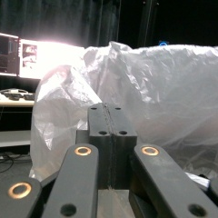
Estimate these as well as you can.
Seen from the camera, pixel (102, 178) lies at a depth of 8.4cm.
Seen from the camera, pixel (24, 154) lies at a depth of 212.1cm.
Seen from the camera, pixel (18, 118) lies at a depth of 191.0cm.
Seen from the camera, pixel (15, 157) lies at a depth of 203.0cm.
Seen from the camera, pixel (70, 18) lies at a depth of 211.5cm.
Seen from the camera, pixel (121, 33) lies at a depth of 156.5cm.
